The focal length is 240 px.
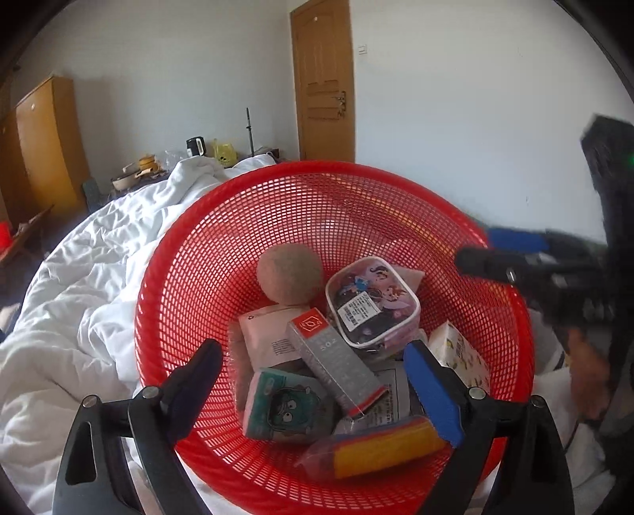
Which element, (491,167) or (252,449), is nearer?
(252,449)

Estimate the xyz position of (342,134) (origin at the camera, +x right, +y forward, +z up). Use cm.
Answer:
(25.8, 183.3, 119.7)

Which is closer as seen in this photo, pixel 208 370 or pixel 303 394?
pixel 208 370

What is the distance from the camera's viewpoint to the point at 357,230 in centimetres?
29.7

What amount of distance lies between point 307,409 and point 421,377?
0.112m

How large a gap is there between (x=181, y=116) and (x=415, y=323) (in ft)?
8.186

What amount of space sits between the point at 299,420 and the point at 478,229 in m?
0.253

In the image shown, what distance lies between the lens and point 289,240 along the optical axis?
0.285m

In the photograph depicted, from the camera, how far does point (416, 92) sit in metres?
1.071

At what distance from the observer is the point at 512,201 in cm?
88.9

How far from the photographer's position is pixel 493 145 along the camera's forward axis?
33.37 inches

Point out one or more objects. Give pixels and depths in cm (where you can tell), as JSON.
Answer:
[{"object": "tan-brown ball", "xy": [289, 273], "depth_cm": 21.8}, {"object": "red mesh basket", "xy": [190, 285]}]

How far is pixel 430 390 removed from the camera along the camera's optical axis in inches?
3.13

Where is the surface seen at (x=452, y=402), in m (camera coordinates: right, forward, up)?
(0.047, 0.064, -0.044)

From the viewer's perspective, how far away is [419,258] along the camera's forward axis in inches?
10.82

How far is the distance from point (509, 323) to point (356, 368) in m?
0.156

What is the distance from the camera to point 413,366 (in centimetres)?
9.7
